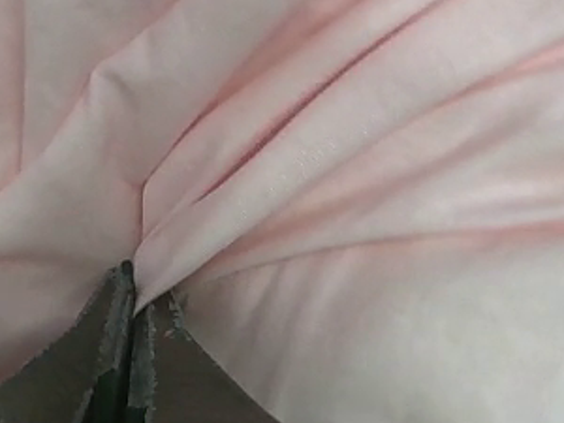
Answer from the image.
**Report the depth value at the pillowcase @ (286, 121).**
0.158 m

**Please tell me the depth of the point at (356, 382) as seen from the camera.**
0.159 m

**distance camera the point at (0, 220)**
0.147 m

